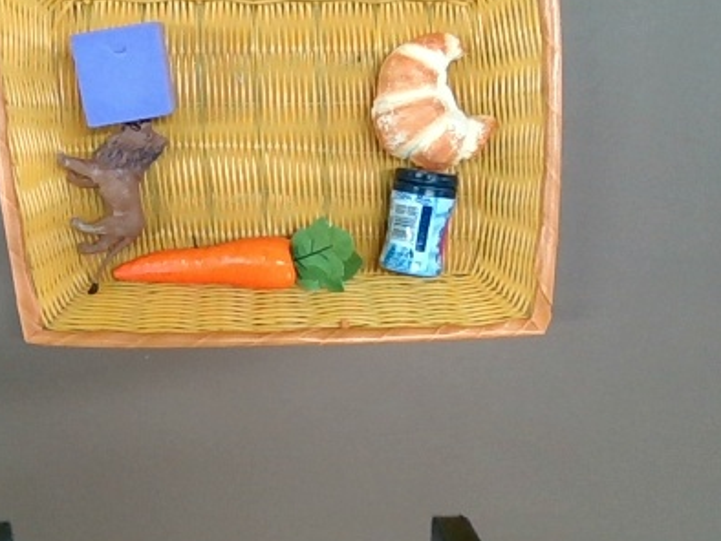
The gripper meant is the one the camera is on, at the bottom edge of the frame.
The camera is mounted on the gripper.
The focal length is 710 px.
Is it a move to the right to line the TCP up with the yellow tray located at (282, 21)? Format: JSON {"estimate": true}
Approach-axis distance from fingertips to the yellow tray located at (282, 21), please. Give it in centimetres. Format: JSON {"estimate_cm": 39.5}
